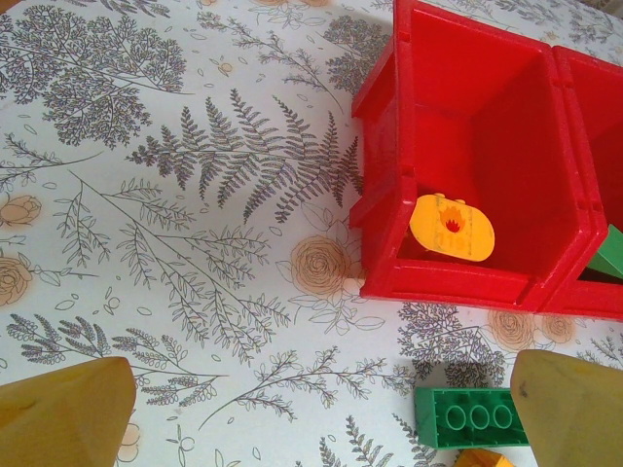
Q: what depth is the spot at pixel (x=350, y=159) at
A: About 28.0 cm
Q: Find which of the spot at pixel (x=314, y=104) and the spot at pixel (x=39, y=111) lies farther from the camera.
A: The spot at pixel (x=314, y=104)
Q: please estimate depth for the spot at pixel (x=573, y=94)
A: About 24.7 cm
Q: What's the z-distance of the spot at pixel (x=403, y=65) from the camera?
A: About 21.4 cm
